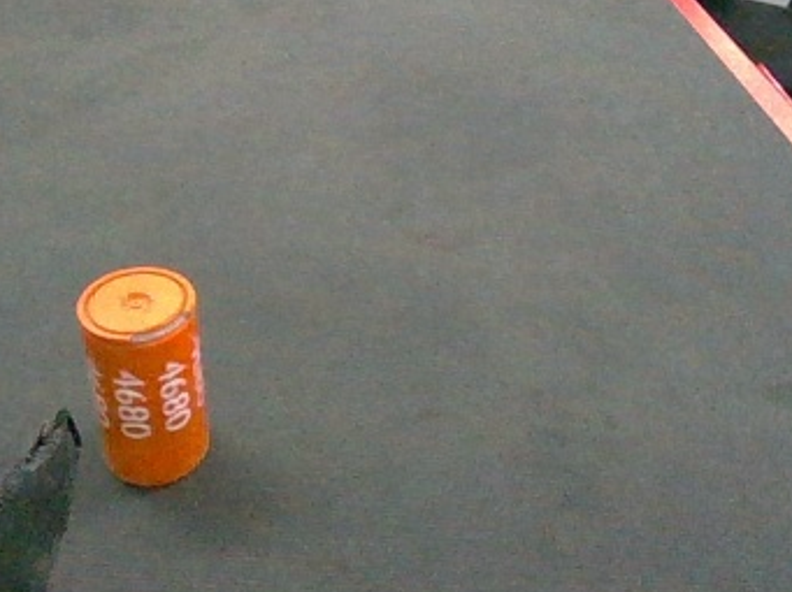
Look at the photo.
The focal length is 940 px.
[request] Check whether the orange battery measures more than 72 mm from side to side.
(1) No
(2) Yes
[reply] (1) No
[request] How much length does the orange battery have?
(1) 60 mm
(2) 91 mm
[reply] (2) 91 mm
